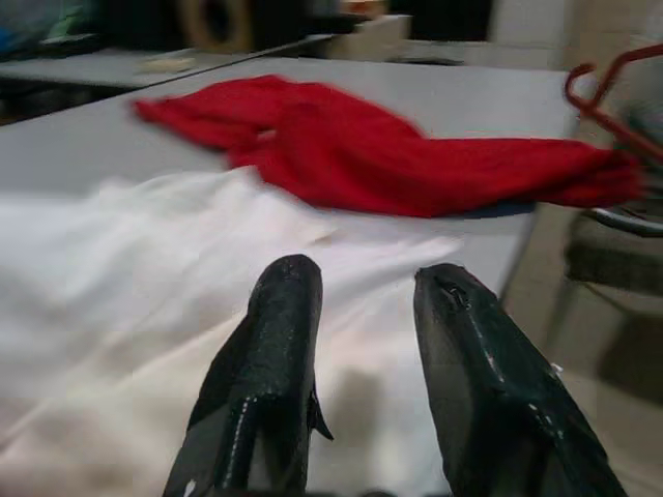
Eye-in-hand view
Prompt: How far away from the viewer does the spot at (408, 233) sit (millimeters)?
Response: 288 mm

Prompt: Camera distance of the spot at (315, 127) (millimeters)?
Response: 362 mm

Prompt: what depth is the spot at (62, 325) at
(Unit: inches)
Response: 5.8 in

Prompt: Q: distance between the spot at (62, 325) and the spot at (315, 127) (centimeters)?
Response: 26.4 cm

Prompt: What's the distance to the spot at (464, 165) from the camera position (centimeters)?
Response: 31.3 cm

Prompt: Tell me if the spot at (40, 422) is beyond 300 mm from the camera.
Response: no

